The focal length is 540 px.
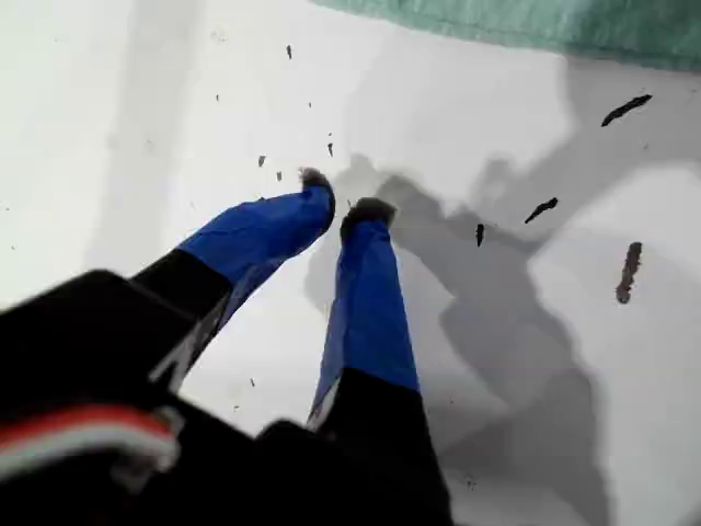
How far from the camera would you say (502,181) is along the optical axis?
0.164 metres

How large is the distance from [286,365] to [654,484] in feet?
0.458

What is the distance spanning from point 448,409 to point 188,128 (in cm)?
14.9

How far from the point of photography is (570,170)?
154 mm

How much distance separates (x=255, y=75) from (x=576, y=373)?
0.489ft

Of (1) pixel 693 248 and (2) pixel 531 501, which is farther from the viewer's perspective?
(2) pixel 531 501

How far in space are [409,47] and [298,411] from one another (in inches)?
6.10

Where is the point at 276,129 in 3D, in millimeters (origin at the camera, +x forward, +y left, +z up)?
(197, 26, 49)

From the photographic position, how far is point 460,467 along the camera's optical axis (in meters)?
0.200

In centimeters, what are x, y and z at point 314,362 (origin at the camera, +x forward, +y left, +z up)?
(22.4, 1.3, -4.1)

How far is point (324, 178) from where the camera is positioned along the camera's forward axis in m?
0.193

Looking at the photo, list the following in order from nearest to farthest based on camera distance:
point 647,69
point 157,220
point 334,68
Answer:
1. point 647,69
2. point 334,68
3. point 157,220

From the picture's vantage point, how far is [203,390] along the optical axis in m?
0.266

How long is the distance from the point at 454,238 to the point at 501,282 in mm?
21

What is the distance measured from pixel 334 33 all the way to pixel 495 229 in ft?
0.271

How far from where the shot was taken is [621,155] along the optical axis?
0.146 m

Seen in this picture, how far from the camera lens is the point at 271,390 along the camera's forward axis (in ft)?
0.793

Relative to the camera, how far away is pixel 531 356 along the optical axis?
0.573ft

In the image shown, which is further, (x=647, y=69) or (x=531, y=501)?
(x=531, y=501)

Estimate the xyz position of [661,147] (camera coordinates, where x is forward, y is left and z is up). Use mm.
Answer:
(142, -82, 30)

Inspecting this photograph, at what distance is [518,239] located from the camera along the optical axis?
0.166 m

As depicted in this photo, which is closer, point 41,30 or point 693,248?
point 693,248

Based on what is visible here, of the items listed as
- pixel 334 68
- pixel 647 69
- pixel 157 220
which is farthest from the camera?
pixel 157 220
